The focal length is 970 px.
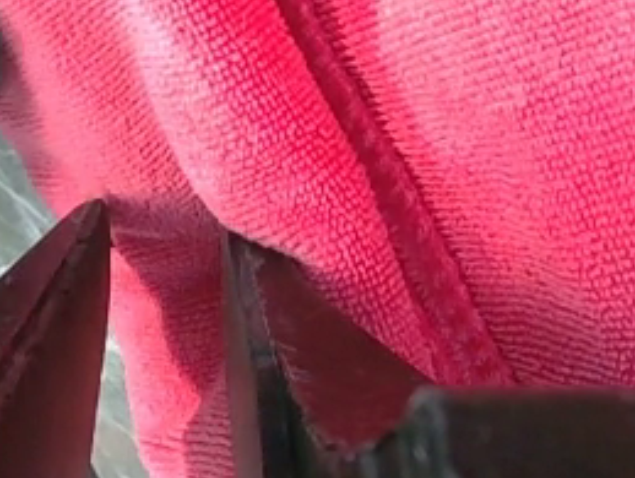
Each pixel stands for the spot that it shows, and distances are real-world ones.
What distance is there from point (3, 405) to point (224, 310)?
0.059 metres

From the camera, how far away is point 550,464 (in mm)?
35

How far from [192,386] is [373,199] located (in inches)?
1.91

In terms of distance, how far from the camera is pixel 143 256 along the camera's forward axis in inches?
5.81

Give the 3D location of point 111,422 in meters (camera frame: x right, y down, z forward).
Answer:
(-0.059, 0.052, 0.278)

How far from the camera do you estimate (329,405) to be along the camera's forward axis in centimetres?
7.7

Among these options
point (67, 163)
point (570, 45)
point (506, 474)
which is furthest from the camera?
point (67, 163)

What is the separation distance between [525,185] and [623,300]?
0.63 inches

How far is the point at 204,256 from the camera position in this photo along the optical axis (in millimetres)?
144

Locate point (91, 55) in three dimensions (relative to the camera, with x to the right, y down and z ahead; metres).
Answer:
(-0.031, -0.025, 0.128)

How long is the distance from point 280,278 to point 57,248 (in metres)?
0.030

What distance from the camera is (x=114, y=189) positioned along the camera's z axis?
0.143 metres

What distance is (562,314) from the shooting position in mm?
120

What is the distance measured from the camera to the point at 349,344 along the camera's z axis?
0.094 metres

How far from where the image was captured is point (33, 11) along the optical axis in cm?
12.5

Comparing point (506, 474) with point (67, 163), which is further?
point (67, 163)

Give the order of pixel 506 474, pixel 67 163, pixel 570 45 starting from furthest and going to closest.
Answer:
pixel 67 163
pixel 570 45
pixel 506 474

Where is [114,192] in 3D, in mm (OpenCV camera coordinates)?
(-31, -7, 143)

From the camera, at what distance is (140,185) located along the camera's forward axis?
13.9 centimetres

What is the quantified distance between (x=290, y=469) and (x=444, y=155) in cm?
5.7

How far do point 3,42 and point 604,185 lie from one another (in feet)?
0.270

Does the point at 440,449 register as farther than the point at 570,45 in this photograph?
No
